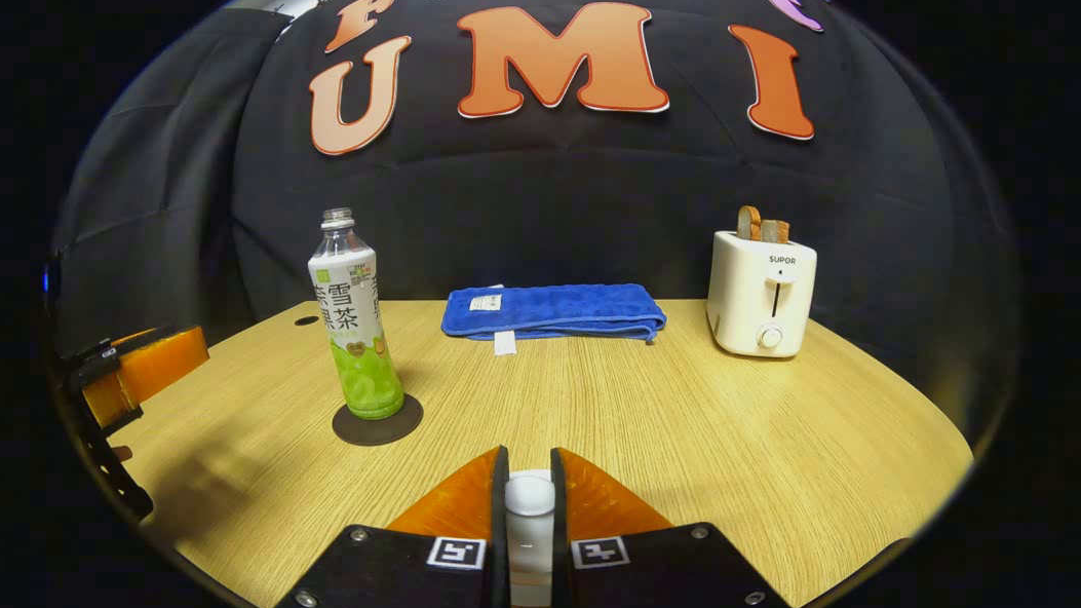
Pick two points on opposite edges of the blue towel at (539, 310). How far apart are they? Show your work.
True size ≈ 38.7 cm
Edge pixels: (446, 310), (662, 312)
Apparent size = √((662 − 446)² + (312 − 310)²) = 216 px
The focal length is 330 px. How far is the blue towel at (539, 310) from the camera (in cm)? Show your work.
Distance = focal length × true size ÷ apparent size = 330 × 38.7 ÷ 216 = 59.1 cm
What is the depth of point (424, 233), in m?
0.66
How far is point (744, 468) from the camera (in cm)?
18.9
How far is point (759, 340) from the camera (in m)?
0.35
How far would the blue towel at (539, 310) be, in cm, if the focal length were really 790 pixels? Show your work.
Distance = focal length × true size ÷ apparent size = 790 × 38.7 ÷ 216 = 141.5 cm
